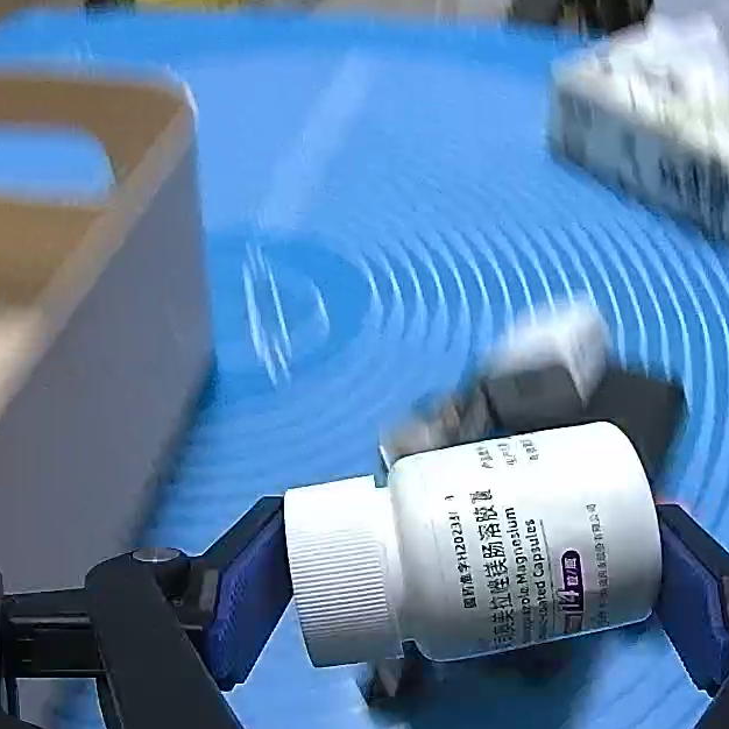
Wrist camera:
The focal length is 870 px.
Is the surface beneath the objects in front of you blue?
Yes, the surface is blue.

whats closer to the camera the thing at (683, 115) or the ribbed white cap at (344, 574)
ribbed white cap

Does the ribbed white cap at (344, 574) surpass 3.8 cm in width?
No

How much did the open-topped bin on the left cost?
I can't tell what the bin cost from a photo.

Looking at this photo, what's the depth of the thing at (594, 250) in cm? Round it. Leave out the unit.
43

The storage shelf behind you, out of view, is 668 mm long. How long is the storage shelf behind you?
668 mm

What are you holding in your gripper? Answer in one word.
Bottle

